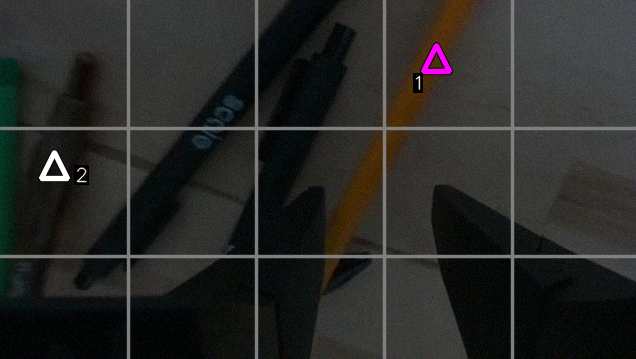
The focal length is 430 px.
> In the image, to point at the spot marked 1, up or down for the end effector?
Up
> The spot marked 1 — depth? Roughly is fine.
~11 centimetres
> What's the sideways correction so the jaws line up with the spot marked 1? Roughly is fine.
1 centimetre to the right
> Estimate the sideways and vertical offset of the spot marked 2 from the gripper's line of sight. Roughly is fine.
10 centimetres to the left, 0 centimetres up
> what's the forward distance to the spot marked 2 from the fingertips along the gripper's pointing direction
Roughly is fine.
~2 centimetres
